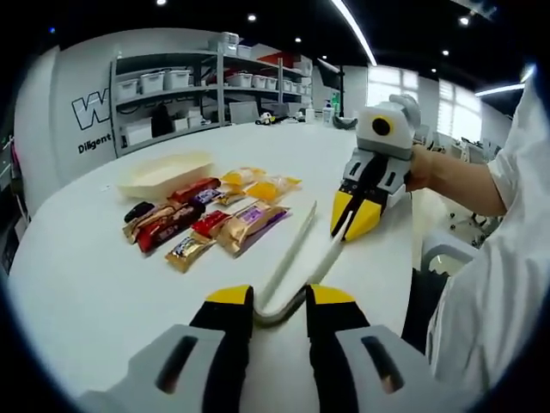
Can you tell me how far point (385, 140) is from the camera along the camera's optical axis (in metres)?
0.181

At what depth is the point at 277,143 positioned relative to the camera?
581 millimetres

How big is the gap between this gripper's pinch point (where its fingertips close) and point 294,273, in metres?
0.022

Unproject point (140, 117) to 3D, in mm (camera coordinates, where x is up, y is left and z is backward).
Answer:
(1222, 1913, -1738)

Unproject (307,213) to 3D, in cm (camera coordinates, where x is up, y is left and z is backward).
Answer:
(-0.9, -3.4, -21.5)

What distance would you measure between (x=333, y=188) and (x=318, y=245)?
133 mm

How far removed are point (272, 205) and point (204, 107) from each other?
300.5 cm

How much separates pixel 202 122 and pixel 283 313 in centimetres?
276.2

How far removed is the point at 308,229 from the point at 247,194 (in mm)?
107

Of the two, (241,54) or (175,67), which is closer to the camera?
(175,67)

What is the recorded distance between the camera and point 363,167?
0.201m

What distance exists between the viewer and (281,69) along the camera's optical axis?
286.9 cm

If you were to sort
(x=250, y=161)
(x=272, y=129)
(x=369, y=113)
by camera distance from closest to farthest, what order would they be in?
(x=369, y=113) → (x=250, y=161) → (x=272, y=129)

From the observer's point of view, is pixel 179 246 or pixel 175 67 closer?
pixel 179 246

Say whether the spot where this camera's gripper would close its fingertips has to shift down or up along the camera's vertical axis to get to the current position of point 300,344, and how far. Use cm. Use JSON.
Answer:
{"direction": "down", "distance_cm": 3.5}

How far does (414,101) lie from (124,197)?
49.8 centimetres

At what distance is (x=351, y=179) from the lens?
198mm

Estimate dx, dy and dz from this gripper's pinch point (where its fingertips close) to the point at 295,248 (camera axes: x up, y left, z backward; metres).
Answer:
(0.011, -0.018, -0.040)

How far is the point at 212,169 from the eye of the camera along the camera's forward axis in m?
0.360

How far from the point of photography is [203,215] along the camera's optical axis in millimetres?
209

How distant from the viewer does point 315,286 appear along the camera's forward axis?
0.104 m

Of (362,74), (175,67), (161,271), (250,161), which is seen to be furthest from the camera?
(362,74)

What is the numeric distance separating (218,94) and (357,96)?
12.507 feet

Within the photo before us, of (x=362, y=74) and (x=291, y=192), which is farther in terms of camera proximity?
(x=362, y=74)

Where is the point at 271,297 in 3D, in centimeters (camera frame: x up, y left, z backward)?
(-6.9, 0.6, -12.5)

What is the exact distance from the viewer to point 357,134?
8.32 inches

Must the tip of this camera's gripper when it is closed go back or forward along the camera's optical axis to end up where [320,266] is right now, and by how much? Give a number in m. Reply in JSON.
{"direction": "forward", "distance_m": 0.020}
